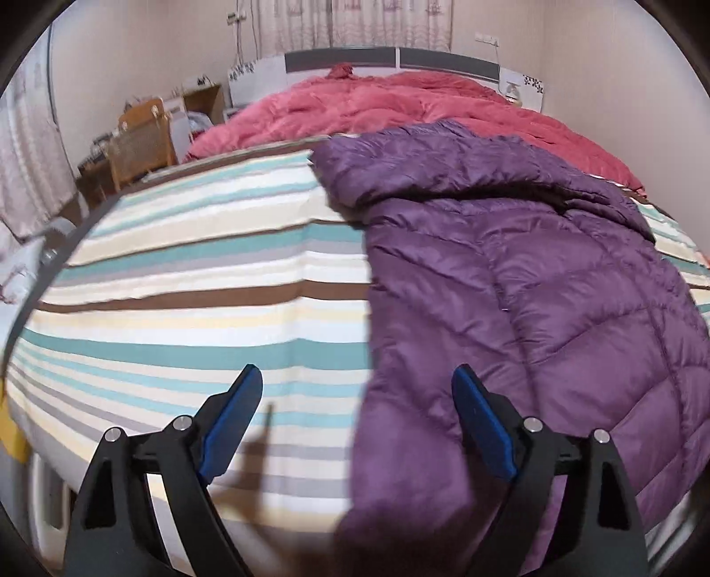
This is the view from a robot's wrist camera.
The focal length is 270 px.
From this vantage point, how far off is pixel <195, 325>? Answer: 0.175 m
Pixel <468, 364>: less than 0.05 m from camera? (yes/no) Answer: no
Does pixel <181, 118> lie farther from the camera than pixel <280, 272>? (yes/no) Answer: yes
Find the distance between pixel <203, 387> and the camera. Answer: 0.144 m
